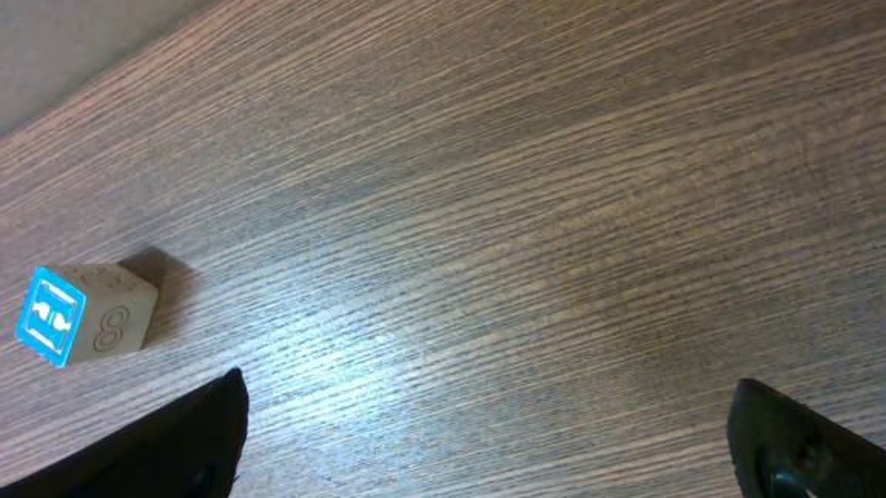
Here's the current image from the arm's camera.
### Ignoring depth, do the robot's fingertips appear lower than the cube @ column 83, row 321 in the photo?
Yes.

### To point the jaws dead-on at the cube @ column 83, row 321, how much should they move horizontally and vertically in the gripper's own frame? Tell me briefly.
Move 5.7in left and 1.4in down.

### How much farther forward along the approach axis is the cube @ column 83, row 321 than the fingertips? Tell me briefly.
That'd be 2.9in.

